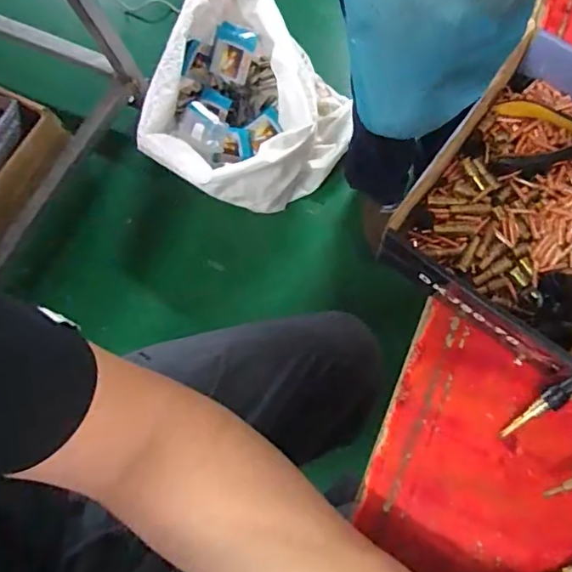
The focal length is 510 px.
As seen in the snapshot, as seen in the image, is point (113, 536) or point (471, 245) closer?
point (471, 245)

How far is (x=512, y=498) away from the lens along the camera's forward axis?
1.306 feet

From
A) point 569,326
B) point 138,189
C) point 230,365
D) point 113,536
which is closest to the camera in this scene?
point 569,326

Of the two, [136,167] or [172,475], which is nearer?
[172,475]

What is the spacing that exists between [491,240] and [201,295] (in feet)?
3.046

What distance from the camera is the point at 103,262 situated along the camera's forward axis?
51.84 inches

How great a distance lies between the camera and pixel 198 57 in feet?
4.107

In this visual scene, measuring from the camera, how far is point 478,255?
429mm

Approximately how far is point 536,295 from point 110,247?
3.682 feet

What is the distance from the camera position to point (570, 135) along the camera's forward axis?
16.59 inches

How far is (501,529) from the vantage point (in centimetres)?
39.4

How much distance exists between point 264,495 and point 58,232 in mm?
1142

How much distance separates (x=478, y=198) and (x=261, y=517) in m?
0.305

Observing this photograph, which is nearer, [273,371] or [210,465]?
[210,465]

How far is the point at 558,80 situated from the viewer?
0.437 m

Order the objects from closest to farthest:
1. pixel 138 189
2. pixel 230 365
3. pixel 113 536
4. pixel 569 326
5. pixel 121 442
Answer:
pixel 121 442 < pixel 569 326 < pixel 113 536 < pixel 230 365 < pixel 138 189

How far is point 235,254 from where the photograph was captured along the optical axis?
130.1cm

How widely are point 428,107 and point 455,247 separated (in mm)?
407

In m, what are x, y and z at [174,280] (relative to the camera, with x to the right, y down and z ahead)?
(-0.258, -0.026, 1.297)

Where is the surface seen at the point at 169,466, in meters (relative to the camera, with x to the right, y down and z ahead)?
(-0.070, 0.111, 0.359)

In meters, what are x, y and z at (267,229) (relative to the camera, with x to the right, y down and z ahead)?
(-0.039, -0.149, 1.296)

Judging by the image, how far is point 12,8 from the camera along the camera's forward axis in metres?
1.427

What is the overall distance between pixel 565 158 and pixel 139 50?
4.793 ft
